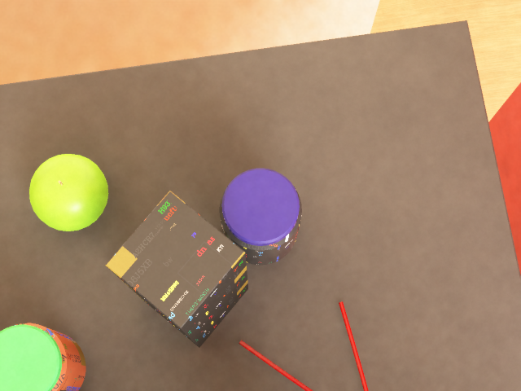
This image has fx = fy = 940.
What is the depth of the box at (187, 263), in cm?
71.9
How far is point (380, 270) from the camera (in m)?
0.957
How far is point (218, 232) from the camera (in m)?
0.730
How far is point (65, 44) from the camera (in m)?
1.543
